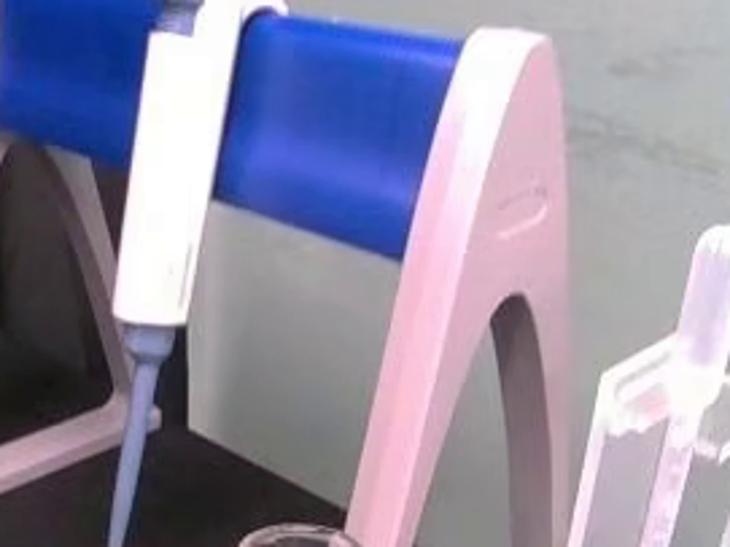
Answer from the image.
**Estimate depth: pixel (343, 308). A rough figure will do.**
It's 94 centimetres away.

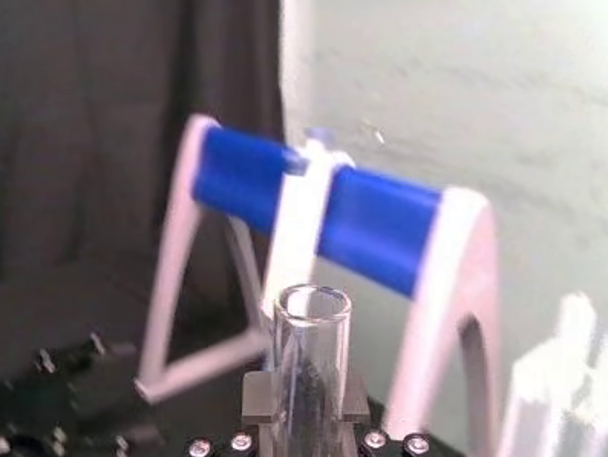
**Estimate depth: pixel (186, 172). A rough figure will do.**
It's 55 centimetres away.

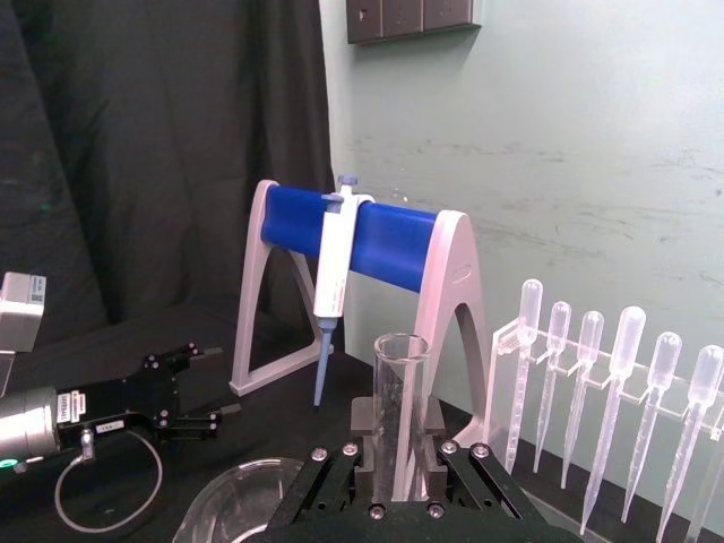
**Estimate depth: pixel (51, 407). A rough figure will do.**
It's 37 centimetres away.

